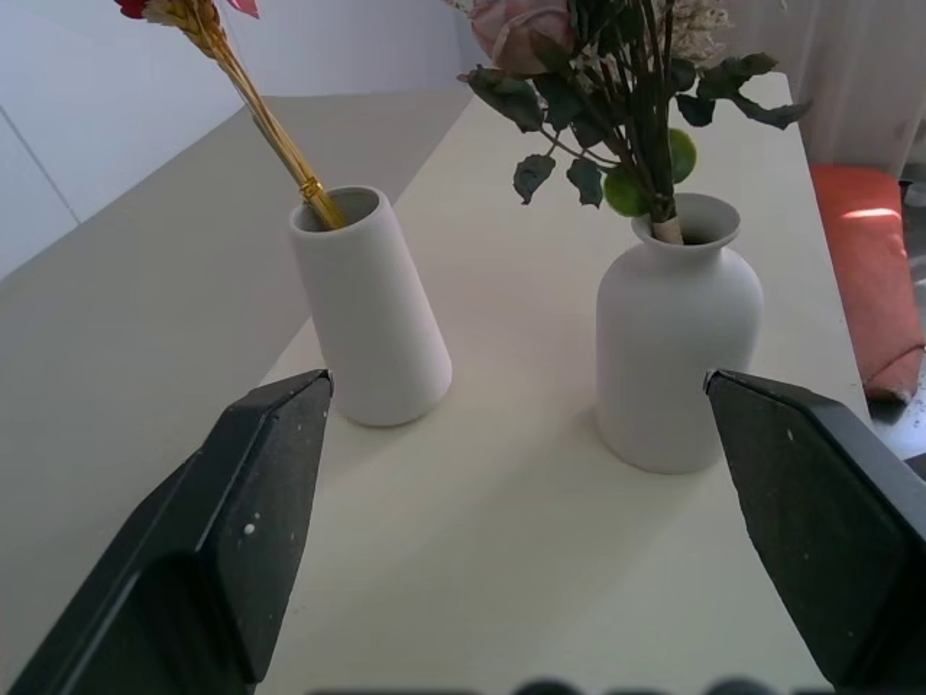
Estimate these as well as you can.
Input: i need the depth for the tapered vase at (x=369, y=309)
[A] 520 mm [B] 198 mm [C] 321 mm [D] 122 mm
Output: [C] 321 mm
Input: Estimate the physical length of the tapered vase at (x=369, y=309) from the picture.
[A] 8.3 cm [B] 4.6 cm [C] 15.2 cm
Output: [C] 15.2 cm
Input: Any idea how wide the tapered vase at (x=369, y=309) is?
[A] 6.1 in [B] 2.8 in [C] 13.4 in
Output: [B] 2.8 in
